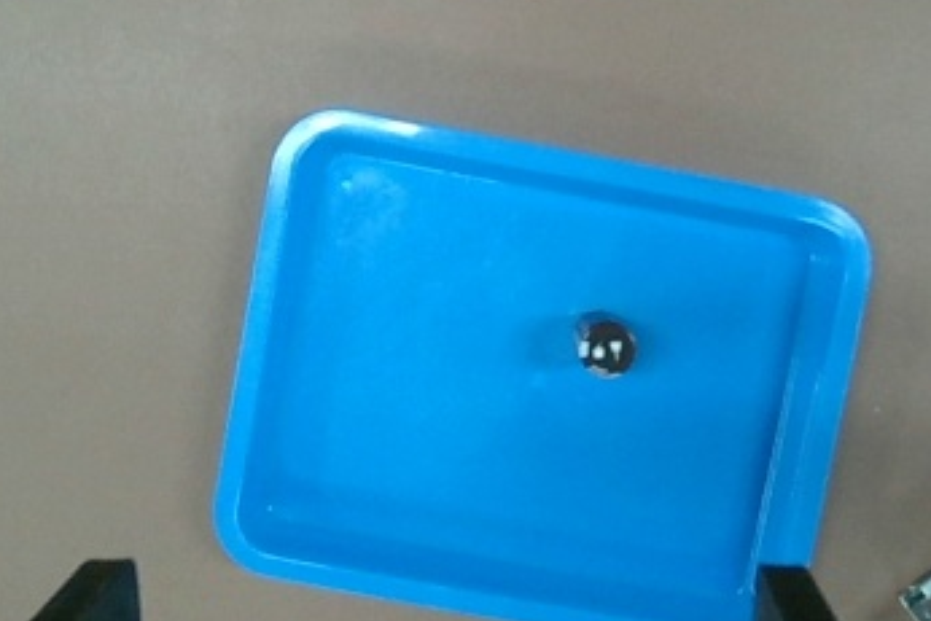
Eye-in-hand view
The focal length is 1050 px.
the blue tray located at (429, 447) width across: 33.5 centimetres
